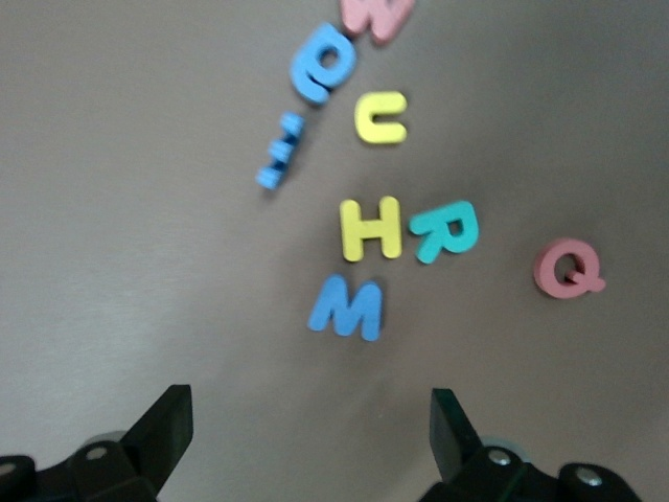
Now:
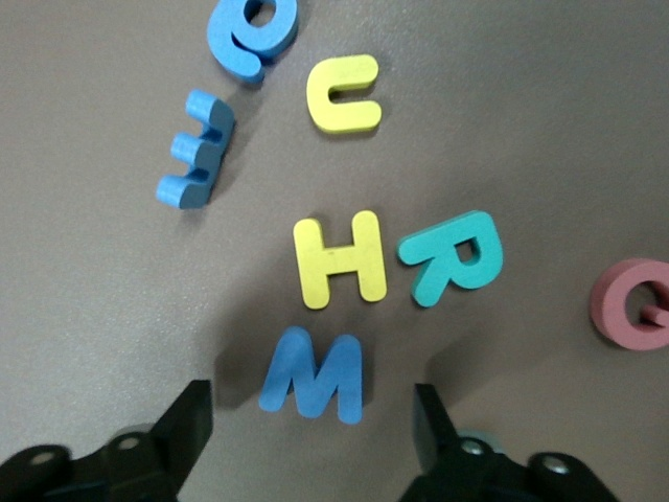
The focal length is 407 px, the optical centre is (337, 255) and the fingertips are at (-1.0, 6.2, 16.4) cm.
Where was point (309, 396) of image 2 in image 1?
[343, 321]
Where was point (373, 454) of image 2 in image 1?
[384, 362]
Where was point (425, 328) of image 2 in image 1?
[424, 278]
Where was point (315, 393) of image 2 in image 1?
[347, 320]
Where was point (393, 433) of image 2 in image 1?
[398, 349]
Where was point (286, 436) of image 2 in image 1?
[325, 348]
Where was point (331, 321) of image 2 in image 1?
[361, 270]
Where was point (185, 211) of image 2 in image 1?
[266, 189]
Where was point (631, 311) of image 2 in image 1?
[559, 273]
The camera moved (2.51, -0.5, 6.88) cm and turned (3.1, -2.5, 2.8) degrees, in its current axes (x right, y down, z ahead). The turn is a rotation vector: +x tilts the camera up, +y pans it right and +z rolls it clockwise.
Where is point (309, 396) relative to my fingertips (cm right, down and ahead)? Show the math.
Same point in image 1: (343, 321)
Lens distortion: small
Without the rotation = (343, 321) rotated by (-3.1, 2.5, -2.8) degrees = (365, 343)
Parallax in x = 365 - 309 = 56 px
Pixels from centre = 365 - 337 = 28 px
Depth = (focal length * move right - pixels from centre * move ahead) / parallax = (407 * 2.51 - 28 * 6.88) / 56 = (1021.57 - 192.64) / 56 = 828.93 / 56 = 14.8 cm
Right of the camera = (x - centre x) * depth / focal length = (309 - 337) * 14.8 / 407 = -1.0 cm
Down from the camera = (y - centre y) * depth / focal length = (396 - 255) * 14.8 / 407 = 5.1 cm
Offset = (right, down, depth) - fingertips = (-1.0, 5.1, 14.8) - (-1.0, 6.2, 16.4) = (0.0, -1.1, -1.6) cm
Would the fingertips close on that exact spot? maybe
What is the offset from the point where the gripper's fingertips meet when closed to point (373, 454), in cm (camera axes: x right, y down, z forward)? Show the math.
Same point in image 1: (384, 362)
Lens distortion: small
Without the rotation = (384, 362) rotated by (-3.1, 2.5, -2.8) degrees = (409, 384)
Parallax in y = 384 - 454 = -70 px
Pixels from centre = 384 - 255 = 129 px
Depth = (focal length * move down - pixels from centre * move ahead) / parallax = (407 * (-0.5) - 129 * 6.88) / (-70) = (-203.5 - 887.52) / (-70) = -1091.02 / (-70) = 15.6 cm
Right of the camera = (x - centre x) * depth / focal length = (373 - 337) * 15.6 / 407 = 1.4 cm
Down from the camera = (y - centre y) * depth / focal length = (454 - 255) * 15.6 / 407 = 7.6 cm
Offset = (right, down, depth) - fingertips = (1.4, 7.6, 15.6) - (-1.0, 6.2, 16.4) = (2.4, 1.4, -0.8) cm
Would the fingertips close on that exact spot? maybe
